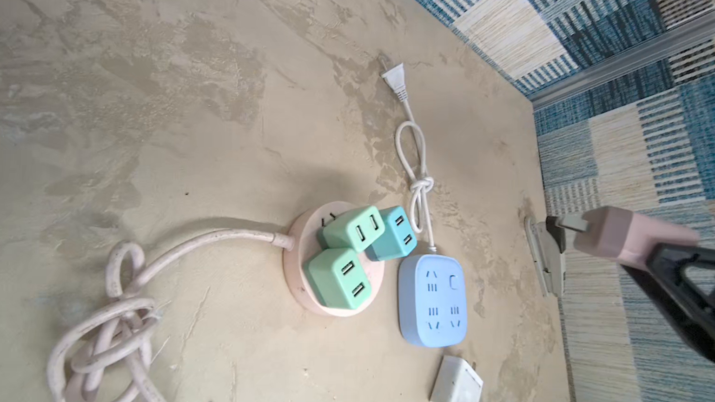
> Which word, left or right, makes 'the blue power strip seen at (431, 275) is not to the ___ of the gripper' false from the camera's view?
Right.
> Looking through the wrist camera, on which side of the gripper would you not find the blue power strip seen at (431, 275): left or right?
Left.
